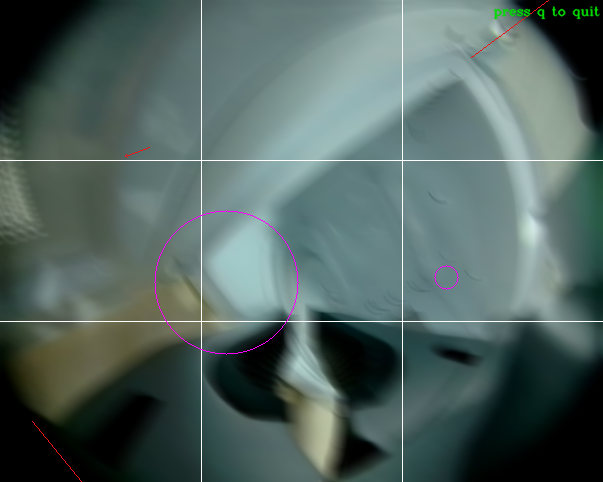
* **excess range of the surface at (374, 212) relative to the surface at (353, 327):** 0.20 metres.
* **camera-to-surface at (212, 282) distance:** 0.09 metres.
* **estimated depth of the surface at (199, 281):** 0.09 metres.
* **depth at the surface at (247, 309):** 0.10 metres.
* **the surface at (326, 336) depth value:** 0.08 metres.
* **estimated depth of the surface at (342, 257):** 0.32 metres.
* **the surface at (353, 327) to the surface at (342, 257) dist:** 0.26 metres.
